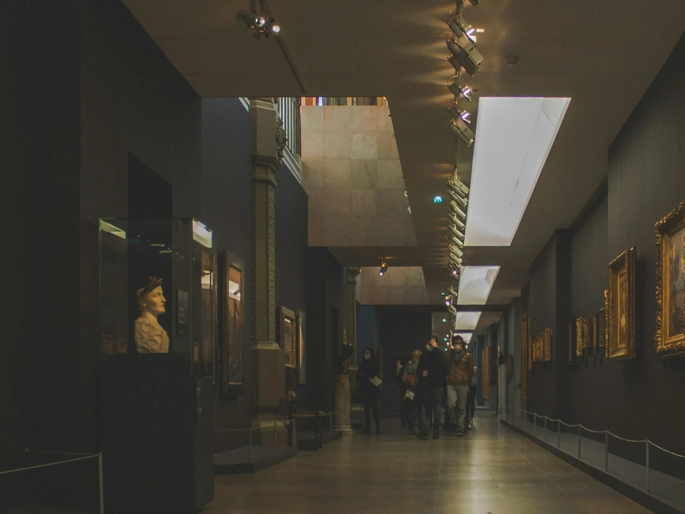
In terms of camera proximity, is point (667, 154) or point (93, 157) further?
point (667, 154)

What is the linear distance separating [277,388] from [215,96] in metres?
7.27

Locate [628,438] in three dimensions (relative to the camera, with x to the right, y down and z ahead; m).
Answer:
(4.38, 2.77, 16.05)

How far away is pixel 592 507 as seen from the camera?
10.2 meters

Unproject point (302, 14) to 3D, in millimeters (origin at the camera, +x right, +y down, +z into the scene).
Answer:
(-427, -2587, 11221)

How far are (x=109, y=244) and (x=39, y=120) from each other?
1.28 meters

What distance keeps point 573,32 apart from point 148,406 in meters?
6.06

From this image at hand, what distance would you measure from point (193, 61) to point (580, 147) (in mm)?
7174

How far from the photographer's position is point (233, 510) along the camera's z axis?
10.2 metres

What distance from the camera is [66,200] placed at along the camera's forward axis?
948cm

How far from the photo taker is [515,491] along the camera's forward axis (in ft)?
39.0

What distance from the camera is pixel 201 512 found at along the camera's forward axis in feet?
32.6

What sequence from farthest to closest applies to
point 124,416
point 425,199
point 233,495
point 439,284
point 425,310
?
point 425,310, point 439,284, point 425,199, point 233,495, point 124,416

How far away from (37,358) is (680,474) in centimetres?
706

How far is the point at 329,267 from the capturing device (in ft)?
96.0

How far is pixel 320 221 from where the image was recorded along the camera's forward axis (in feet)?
87.3

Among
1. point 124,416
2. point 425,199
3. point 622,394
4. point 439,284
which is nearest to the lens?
point 124,416

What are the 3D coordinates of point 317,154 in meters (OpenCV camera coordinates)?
(-0.63, -2.59, 26.52)

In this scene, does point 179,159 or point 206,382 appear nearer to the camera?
point 206,382

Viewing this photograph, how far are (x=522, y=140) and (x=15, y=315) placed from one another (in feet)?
47.2

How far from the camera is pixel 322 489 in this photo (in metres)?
12.2

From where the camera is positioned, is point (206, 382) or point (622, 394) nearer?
point (206, 382)

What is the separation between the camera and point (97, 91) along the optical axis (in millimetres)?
10089
